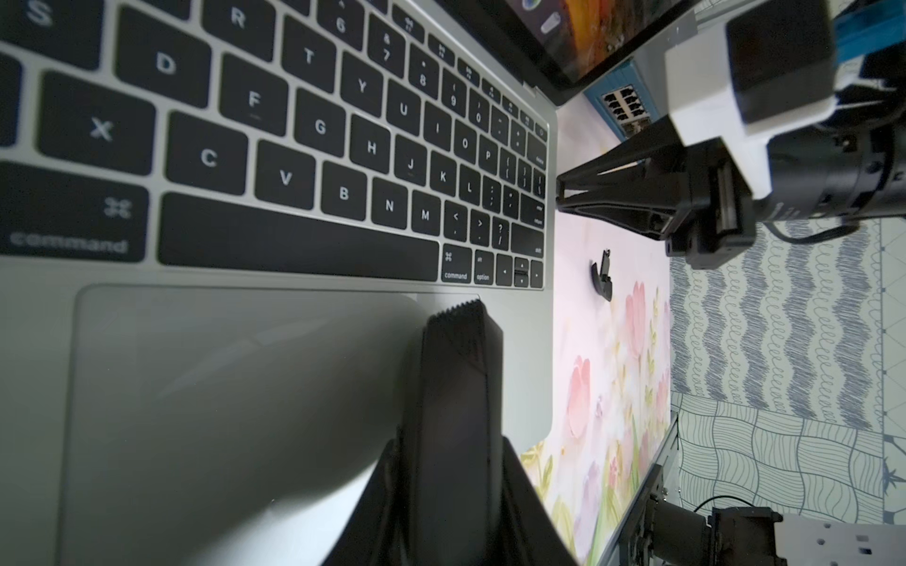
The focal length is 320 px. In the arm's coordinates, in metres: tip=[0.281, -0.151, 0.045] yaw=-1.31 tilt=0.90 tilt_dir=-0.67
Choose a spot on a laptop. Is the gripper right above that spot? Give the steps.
Laptop: at (278, 175)
Going straight down, the gripper lands at: (379, 418)
Offset right in the picture ≈ -0.037 m
Offset up in the picture ≈ 0.078 m
Picture right, in the arm's axes = (cos(yaw), sin(yaw)) = (cos(-1.31), sin(-1.31)) = (0.258, -0.966)
Picture up, in the arm's axes = (-sin(yaw), cos(yaw)) = (0.966, 0.258)
Move = offset right * picture right + offset up * picture up = -0.037 * (0.258, -0.966) + 0.078 * (0.966, 0.258) = (0.066, 0.056) m
New position = tip + move = (0.281, -0.151) + (0.066, 0.056) = (0.347, -0.095) m
Distance to move = sqrt(0.066^2 + 0.056^2) = 0.087 m
Lined up (within 0.02 m)? 0.087 >= 0.02, so no
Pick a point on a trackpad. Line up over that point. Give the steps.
Trackpad: at (237, 392)
Going straight down, the gripper lands at: (379, 418)
Offset right in the picture ≈ -0.046 m
Offset up in the picture ≈ 0.021 m
Picture right, in the arm's axes = (cos(yaw), sin(yaw)) = (cos(-1.31), sin(-1.31)) = (0.258, -0.966)
Picture up, in the arm's axes = (-sin(yaw), cos(yaw)) = (0.966, 0.258)
Move = offset right * picture right + offset up * picture up = -0.046 * (0.258, -0.966) + 0.021 * (0.966, 0.258) = (0.008, 0.050) m
New position = tip + move = (0.281, -0.151) + (0.008, 0.050) = (0.289, -0.101) m
Distance to move = sqrt(0.008^2 + 0.050^2) = 0.051 m
Already lined up (within 0.02 m)? 0.051 >= 0.02, so no
